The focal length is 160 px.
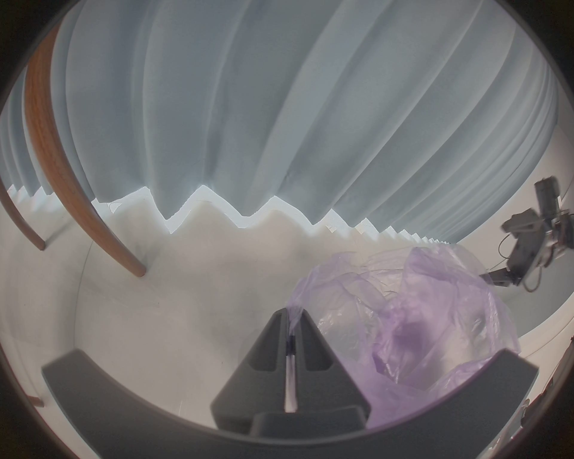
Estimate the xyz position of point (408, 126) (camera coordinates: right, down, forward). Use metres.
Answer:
(0.302, -0.258, 0.275)

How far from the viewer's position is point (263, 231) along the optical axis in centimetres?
40.9

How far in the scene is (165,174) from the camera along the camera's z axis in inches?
8.64

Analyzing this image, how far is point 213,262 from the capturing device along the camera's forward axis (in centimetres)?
31.0

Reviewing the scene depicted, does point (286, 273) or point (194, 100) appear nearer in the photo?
point (194, 100)

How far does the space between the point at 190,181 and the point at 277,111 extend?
0.250m

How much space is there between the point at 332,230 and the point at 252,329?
15.63 inches

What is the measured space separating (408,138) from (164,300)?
652mm

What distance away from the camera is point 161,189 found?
23.2 centimetres

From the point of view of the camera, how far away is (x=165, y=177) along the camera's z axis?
22.3cm

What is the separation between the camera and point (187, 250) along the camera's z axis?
0.974 feet

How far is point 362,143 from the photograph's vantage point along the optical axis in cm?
28.1

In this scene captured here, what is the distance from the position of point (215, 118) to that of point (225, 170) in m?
0.117

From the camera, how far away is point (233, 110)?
230 millimetres

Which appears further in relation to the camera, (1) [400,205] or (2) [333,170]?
(1) [400,205]

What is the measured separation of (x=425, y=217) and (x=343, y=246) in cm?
59.2

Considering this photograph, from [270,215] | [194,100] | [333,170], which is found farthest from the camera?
[270,215]

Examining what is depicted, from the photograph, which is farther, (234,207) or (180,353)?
(234,207)

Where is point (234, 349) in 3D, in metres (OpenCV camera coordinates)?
(-0.096, 0.219, 0.232)

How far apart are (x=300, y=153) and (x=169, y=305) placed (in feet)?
1.432

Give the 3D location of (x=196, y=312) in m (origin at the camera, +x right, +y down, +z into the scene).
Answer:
(-0.168, 0.154, 0.243)

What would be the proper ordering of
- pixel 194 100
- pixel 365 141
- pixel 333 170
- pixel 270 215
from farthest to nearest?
pixel 270 215 > pixel 333 170 > pixel 365 141 > pixel 194 100

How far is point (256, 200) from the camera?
0.364 metres
